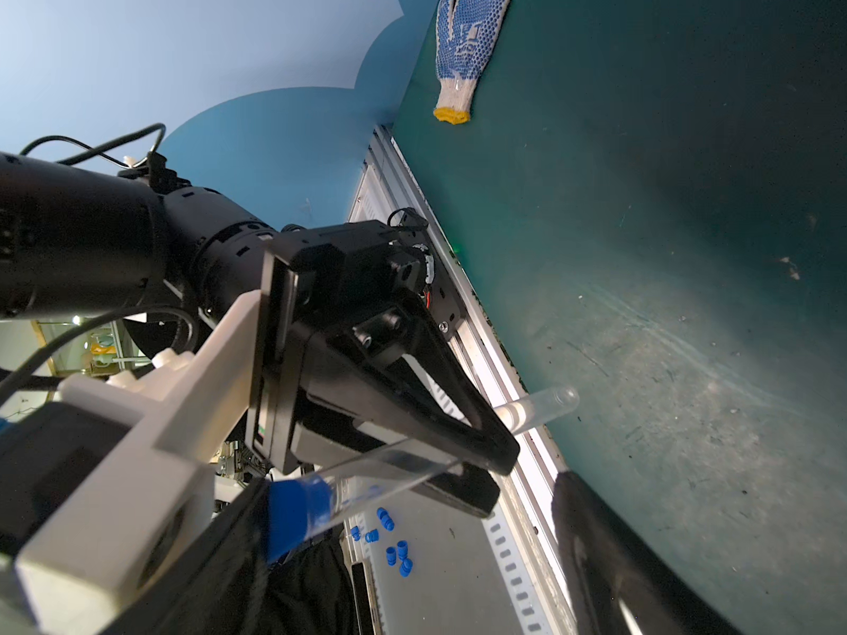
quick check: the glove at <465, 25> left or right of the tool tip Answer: Right.
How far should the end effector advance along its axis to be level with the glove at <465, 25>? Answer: 410 mm.
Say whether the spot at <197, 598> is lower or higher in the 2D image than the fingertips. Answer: Lower.
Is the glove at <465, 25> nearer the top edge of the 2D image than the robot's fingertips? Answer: Yes.
